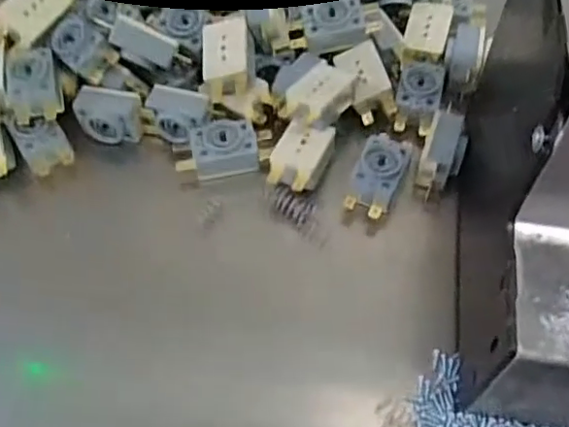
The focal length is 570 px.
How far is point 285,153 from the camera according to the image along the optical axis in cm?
31.6

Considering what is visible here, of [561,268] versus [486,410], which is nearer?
[561,268]

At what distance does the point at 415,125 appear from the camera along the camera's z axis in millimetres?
351

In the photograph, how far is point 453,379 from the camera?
0.263 m

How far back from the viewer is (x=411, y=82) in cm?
35.0

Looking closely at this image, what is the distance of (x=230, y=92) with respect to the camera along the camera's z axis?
1.095 feet

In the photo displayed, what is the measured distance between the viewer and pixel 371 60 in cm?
35.0

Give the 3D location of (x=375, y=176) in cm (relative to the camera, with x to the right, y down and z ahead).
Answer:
(5.0, -2.0, 31.2)

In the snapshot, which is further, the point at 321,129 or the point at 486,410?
the point at 321,129

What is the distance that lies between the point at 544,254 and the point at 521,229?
1.3cm

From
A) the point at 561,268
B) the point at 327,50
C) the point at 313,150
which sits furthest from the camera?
the point at 327,50

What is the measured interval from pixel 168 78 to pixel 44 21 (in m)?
0.079

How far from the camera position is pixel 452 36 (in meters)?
0.367

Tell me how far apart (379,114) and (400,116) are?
1.3 cm

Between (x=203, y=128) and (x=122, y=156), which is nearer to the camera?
(x=203, y=128)

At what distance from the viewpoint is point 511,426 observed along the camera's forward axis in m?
0.251

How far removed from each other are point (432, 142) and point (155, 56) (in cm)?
16.7

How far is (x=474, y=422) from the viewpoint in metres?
0.253

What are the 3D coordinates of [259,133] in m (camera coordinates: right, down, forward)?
(-0.015, -0.049, 0.352)

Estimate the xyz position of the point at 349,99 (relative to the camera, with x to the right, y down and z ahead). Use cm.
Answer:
(3.9, -6.8, 34.2)

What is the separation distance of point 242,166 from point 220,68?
0.057 m

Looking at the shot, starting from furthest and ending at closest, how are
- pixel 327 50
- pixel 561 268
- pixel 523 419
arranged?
pixel 327 50
pixel 523 419
pixel 561 268

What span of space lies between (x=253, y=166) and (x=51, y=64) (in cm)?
13.3
